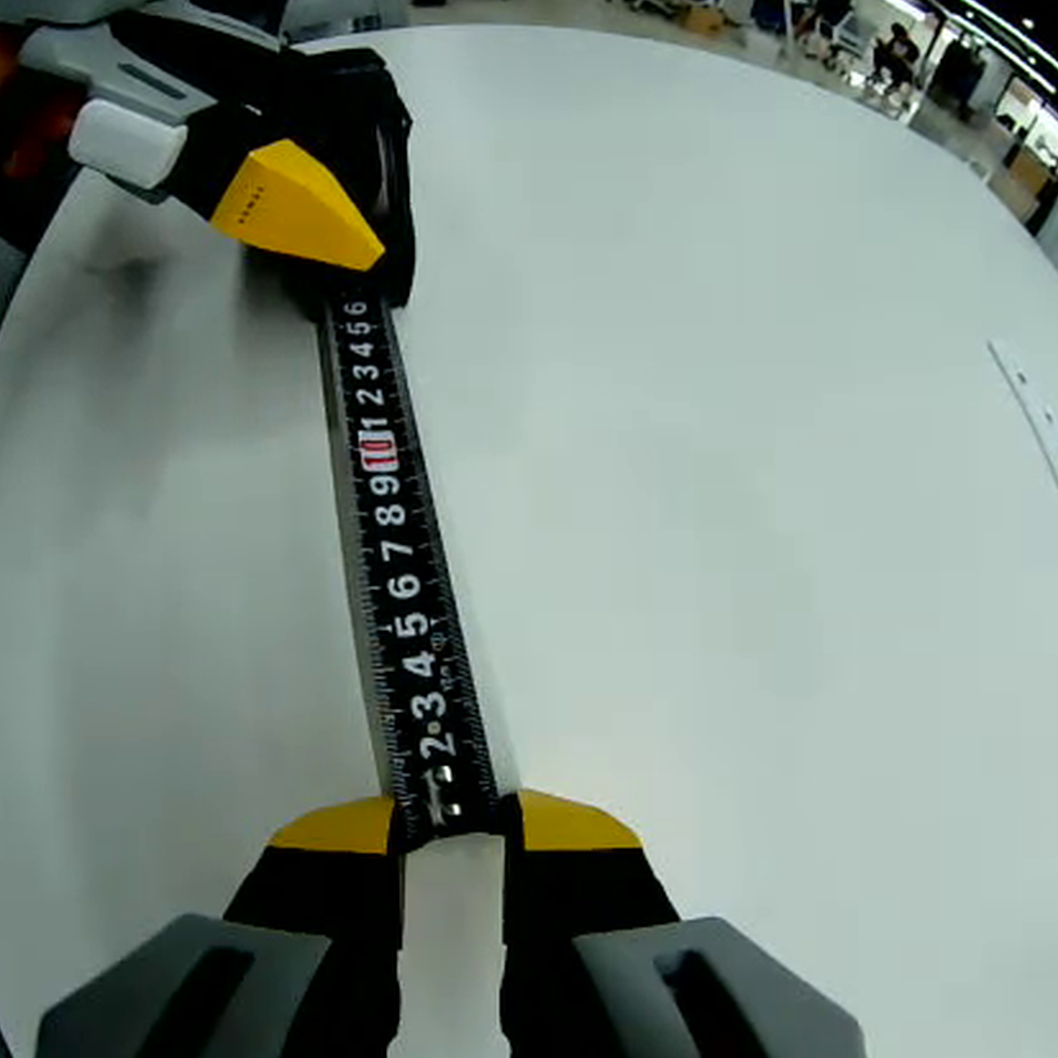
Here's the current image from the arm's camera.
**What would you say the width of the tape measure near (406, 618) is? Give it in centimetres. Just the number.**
2.3

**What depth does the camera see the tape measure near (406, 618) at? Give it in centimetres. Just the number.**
12.4

